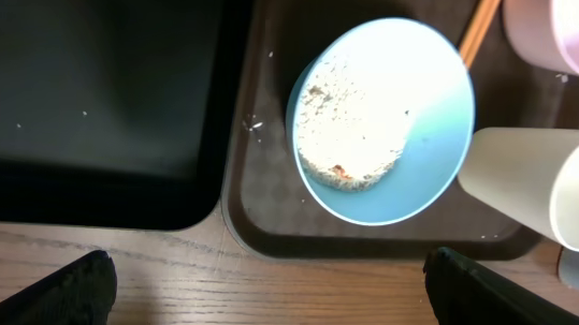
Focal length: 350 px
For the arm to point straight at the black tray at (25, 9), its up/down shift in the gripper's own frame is 2.2 in up.
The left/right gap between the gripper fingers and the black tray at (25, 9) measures 5.0 in to the left.
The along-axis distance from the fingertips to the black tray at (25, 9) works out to 4.8 in.
